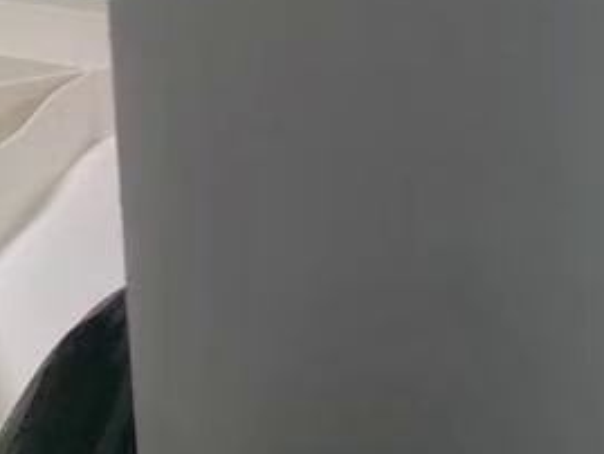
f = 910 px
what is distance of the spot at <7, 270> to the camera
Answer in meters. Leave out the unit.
0.264
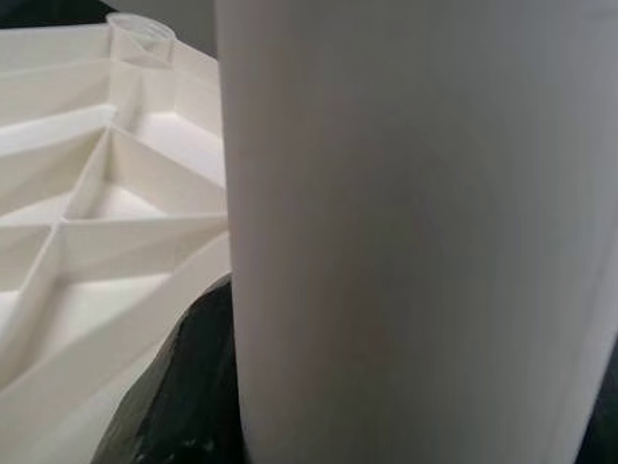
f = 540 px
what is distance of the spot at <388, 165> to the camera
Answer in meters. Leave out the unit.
0.051
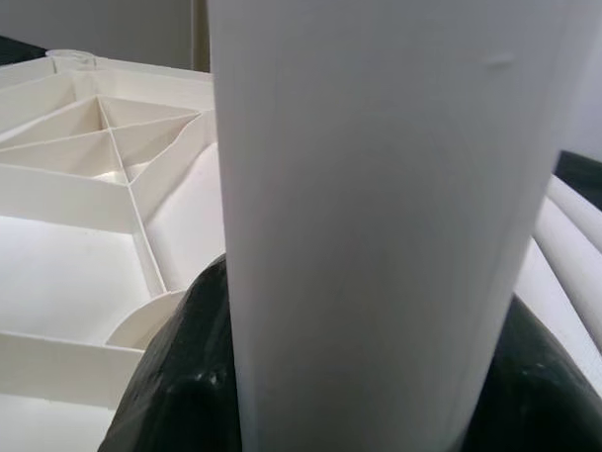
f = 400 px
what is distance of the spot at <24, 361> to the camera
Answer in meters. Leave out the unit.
0.129
